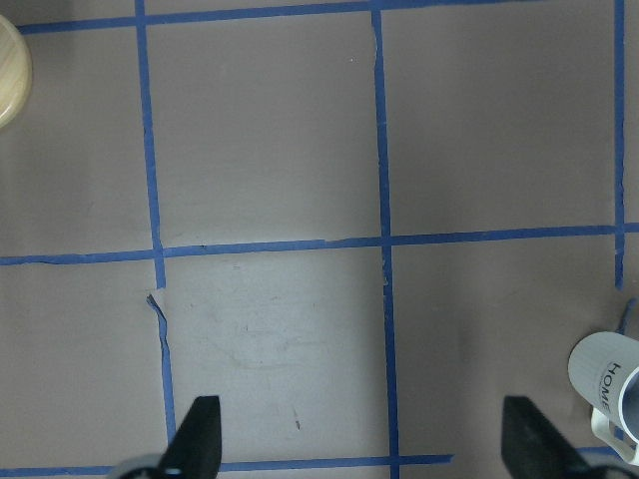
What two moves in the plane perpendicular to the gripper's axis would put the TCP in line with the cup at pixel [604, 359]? Move the gripper 26 centimeters right and 9 centimeters down.
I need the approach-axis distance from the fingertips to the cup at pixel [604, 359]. 27 centimeters forward.
